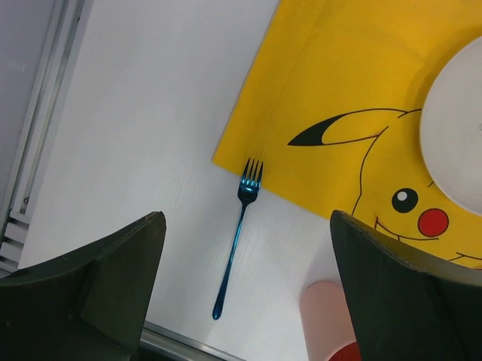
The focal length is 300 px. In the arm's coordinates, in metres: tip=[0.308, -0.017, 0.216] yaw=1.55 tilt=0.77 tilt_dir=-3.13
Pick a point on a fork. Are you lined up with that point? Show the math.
Fork: at (250, 184)
Where the gripper would land, going straight down: (254, 181)
Error right in the image ≈ -0.005 m
Error up in the image ≈ -0.005 m
Image right, in the arm's axes = (cos(yaw), sin(yaw)) = (cos(1.55), sin(1.55)) = (0.021, 1.000)
Image up, in the arm's axes = (-sin(yaw), cos(yaw)) = (-1.000, 0.021)
Move = error right · image right + error up · image up = -0.005 · (0.021, 1.000) + (-0.005) · (-1.000, 0.021) = (0.005, -0.005) m
Goal = tip + move = (0.308, -0.017) + (0.005, -0.005) = (0.313, -0.022) m
Distance to move = √(0.005² + (-0.005)²) = 0.007 m
Lined up (within 0.02 m)? 0.007 < 0.02, so yes
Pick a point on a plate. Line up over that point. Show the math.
Plate: at (450, 122)
Where the gripper would land, going straight down: (254, 181)
Error right in the image ≈ 0.214 m
Error up in the image ≈ 0.065 m
Image right, in the arm's axes = (cos(yaw), sin(yaw)) = (cos(1.55), sin(1.55)) = (0.021, 1.000)
Image up, in the arm's axes = (-sin(yaw), cos(yaw)) = (-1.000, 0.021)
Move = error right · image right + error up · image up = 0.214 · (0.021, 1.000) + 0.065 · (-1.000, 0.021) = (-0.061, 0.215) m
Goal = tip + move = (0.308, -0.017) + (-0.061, 0.215) = (0.247, 0.198) m
Distance to move = √((-0.061)² + 0.215²) = 0.223 m
Lined up to begin with (within 0.02 m)? 0.223 ≥ 0.02, so no
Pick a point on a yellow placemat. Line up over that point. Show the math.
Yellow placemat: at (343, 71)
Where the gripper would land, going straight down: (254, 181)
Error right in the image ≈ 0.099 m
Error up in the image ≈ 0.121 m
Image right, in the arm's axes = (cos(yaw), sin(yaw)) = (cos(1.55), sin(1.55)) = (0.021, 1.000)
Image up, in the arm's axes = (-sin(yaw), cos(yaw)) = (-1.000, 0.021)
Move = error right · image right + error up · image up = 0.099 · (0.021, 1.000) + 0.121 · (-1.000, 0.021) = (-0.119, 0.102) m
Goal = tip + move = (0.308, -0.017) + (-0.119, 0.102) = (0.189, 0.085) m
Distance to move = √((-0.119)² + 0.102²) = 0.157 m
Lined up to begin with (within 0.02 m)? 0.157 ≥ 0.02, so no
